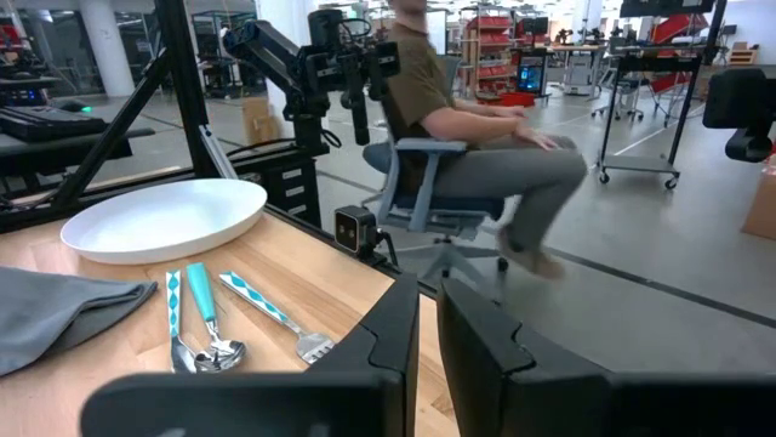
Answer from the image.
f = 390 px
Give the two-axis move, ignoring depth, that centers the gripper on the fork at <313, 345>. Answer in cm. Answer in a sentence. It needs 8 cm to the left and 15 cm down.
how much further forward from the jaw tips to the fork at <313, 345>
Answer in cm. Tell me briefly. 18 cm.
